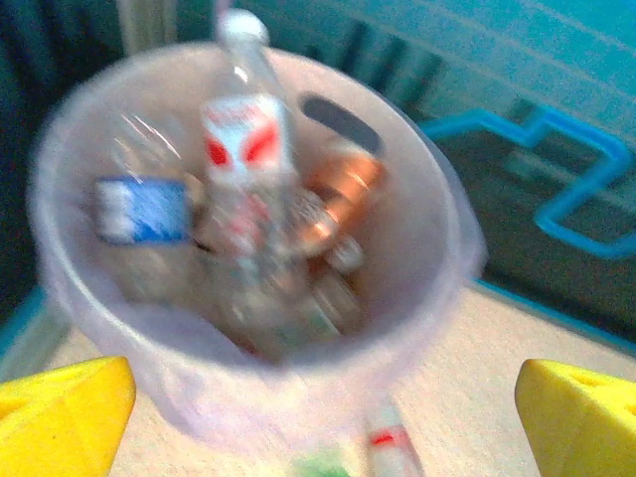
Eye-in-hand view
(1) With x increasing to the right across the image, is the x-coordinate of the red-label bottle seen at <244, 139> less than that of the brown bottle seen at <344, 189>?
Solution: yes
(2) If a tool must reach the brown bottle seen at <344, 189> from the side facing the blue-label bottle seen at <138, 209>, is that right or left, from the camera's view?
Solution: left
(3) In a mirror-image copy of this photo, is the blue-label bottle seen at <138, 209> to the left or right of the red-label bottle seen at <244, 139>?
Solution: right
